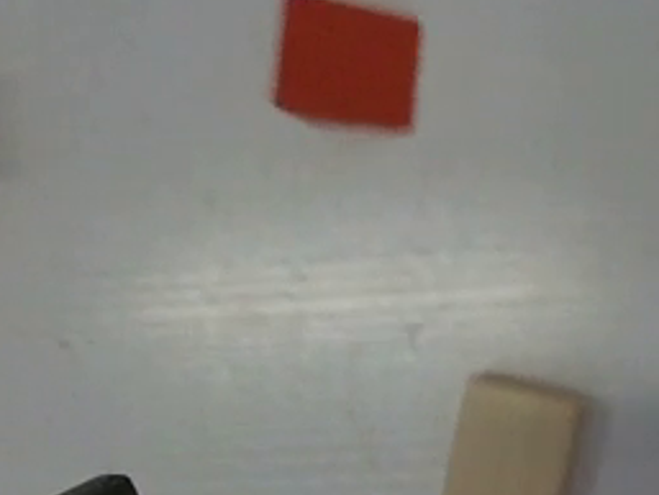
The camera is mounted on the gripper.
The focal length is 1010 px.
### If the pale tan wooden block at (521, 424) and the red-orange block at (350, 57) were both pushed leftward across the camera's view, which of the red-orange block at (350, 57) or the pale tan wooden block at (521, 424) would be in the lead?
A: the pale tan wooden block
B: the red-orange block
B

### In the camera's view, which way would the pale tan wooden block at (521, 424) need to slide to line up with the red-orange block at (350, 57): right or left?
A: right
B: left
B

